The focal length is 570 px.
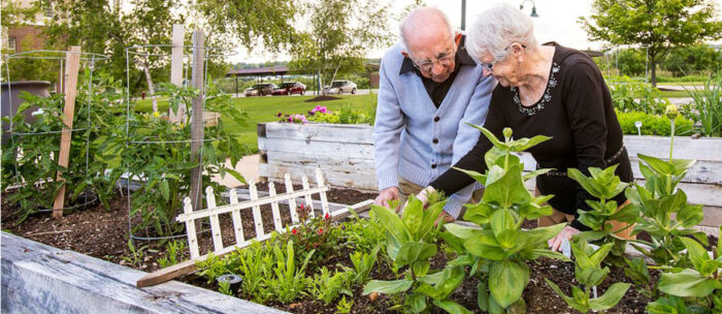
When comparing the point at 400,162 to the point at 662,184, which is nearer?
the point at 662,184

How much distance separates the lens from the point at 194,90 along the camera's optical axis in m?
2.98

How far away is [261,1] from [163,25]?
260 centimetres

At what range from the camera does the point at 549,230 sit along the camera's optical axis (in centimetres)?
114

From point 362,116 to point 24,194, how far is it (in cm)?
280

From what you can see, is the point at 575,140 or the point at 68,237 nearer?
the point at 575,140

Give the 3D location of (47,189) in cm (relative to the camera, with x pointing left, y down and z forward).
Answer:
(218, 23, 399)

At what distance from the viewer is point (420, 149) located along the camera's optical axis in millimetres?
2535

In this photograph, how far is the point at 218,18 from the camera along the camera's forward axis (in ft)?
47.0

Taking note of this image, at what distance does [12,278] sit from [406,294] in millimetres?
1899

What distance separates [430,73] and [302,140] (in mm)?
3224

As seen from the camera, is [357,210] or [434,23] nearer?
[434,23]

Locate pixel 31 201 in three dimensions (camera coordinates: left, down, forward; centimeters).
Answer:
(226, 31, 393)

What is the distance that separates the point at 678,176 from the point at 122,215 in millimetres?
3448

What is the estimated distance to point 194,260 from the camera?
2.23 metres

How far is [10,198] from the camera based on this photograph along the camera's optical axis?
145 inches

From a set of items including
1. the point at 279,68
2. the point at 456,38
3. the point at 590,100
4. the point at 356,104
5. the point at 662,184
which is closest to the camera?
the point at 662,184

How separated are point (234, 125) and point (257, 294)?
12.1 m

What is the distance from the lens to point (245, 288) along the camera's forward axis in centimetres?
200

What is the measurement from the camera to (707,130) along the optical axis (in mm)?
3795

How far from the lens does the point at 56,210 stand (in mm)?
3867

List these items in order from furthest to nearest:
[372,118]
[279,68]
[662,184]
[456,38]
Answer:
1. [279,68]
2. [372,118]
3. [456,38]
4. [662,184]

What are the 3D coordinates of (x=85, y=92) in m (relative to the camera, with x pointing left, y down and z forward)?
(1.91, -0.45, 3.97)
